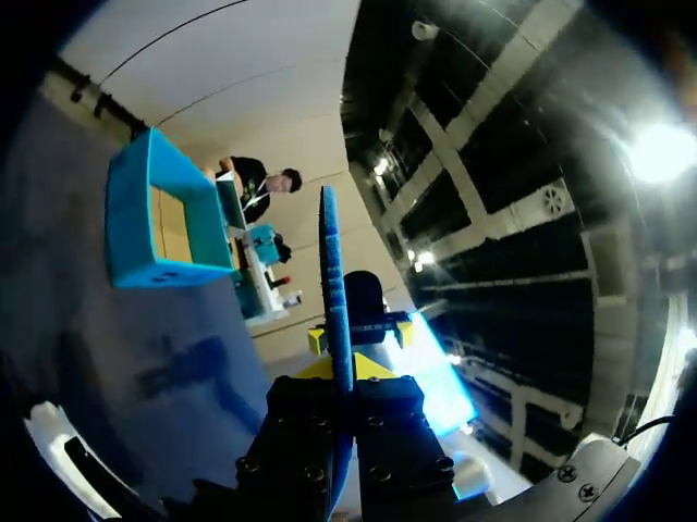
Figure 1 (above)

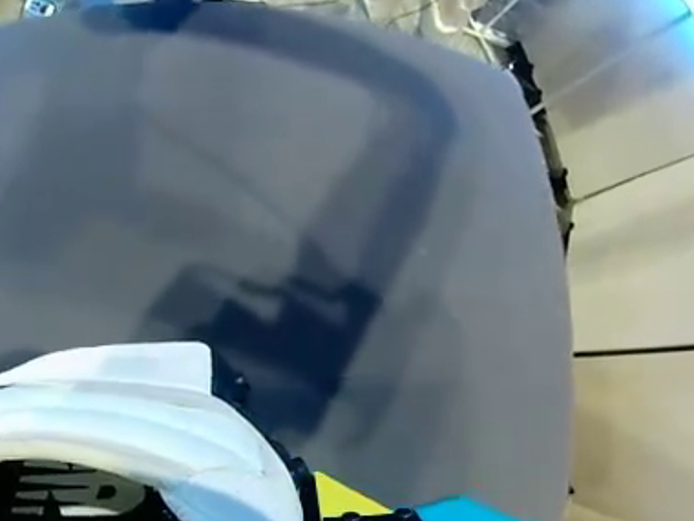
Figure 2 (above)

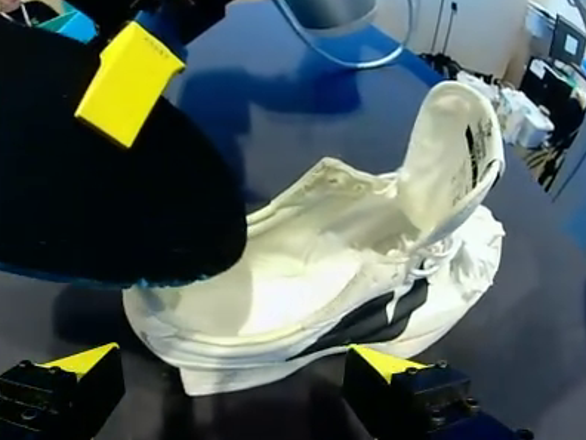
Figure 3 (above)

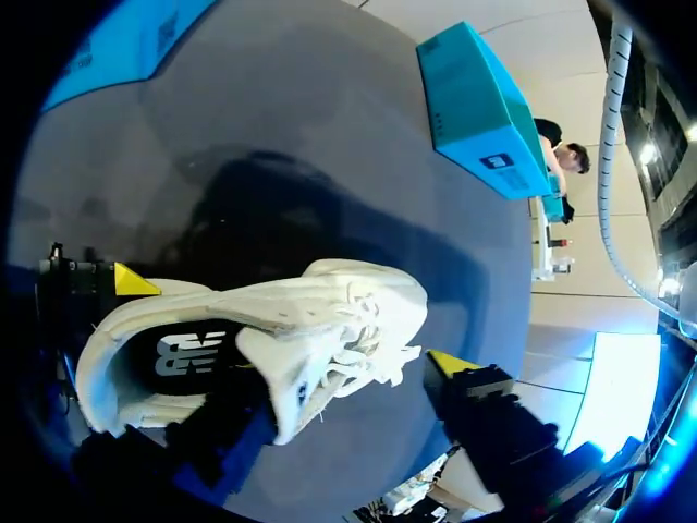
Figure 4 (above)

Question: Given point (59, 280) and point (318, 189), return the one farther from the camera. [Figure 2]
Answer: point (318, 189)

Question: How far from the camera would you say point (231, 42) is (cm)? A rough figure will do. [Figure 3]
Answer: approx. 55 cm

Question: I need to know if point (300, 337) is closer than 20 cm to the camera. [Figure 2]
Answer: nope

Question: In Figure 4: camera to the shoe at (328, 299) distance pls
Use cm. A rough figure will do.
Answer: approx. 13 cm

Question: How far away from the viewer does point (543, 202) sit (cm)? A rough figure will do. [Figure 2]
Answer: approx. 55 cm

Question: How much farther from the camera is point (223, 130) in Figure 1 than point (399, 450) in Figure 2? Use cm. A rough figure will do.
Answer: 133 cm

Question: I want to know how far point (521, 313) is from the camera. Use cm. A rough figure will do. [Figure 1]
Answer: approx. 322 cm

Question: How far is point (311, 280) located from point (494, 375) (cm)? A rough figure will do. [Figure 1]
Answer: approx. 469 cm

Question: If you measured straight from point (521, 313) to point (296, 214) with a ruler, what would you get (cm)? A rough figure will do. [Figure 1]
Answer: approx. 405 cm

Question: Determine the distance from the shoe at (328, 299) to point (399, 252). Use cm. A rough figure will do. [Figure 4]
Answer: approx. 17 cm

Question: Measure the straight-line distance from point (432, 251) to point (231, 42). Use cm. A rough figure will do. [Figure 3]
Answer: approx. 57 cm

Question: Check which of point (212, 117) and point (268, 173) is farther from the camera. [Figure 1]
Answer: point (268, 173)

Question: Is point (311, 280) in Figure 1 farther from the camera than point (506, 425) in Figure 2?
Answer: yep

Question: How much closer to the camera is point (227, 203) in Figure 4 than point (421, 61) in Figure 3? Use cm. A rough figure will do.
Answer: 38 cm

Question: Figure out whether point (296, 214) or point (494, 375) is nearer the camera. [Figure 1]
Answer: point (296, 214)

